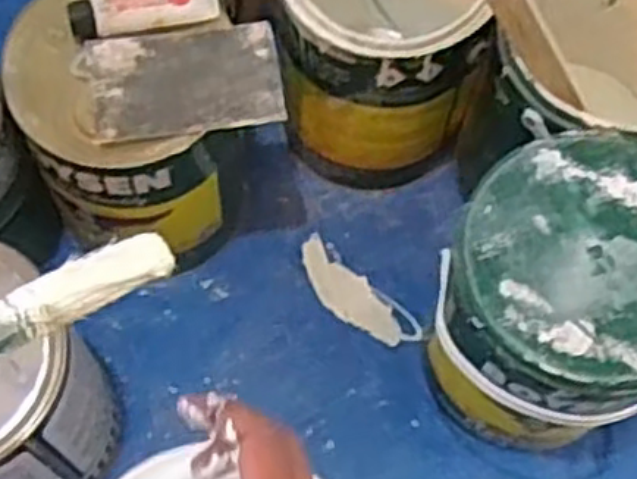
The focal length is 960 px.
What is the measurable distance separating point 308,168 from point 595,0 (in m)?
0.266

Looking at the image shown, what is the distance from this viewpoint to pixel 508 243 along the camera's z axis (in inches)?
24.43

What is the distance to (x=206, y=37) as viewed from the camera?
67.9 cm

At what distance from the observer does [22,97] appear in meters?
0.659

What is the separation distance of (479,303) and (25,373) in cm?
28.7

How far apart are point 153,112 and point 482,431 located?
35.7 centimetres

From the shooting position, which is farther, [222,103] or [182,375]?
[182,375]

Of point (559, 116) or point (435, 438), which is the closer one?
point (559, 116)

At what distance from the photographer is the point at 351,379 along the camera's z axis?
797 mm

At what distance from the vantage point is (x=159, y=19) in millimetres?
675

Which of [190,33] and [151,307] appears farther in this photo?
[151,307]

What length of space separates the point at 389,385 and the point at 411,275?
98 millimetres

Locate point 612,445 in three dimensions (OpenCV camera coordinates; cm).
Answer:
(23.4, 16.5, 77.4)

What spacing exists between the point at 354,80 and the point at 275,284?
20.1 cm

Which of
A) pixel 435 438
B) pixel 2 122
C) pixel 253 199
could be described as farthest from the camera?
pixel 253 199

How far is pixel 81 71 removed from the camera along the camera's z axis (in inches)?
26.08

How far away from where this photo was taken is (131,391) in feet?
2.579

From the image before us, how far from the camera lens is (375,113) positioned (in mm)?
772

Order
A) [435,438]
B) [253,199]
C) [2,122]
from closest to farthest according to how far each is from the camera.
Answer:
[2,122] → [435,438] → [253,199]

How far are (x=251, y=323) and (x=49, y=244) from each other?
185 millimetres

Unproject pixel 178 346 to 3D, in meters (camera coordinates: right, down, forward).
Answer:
(-0.118, 0.090, 0.802)

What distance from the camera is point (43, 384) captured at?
580 mm

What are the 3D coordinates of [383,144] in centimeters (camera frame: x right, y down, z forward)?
(5.1, -7.5, 78.9)
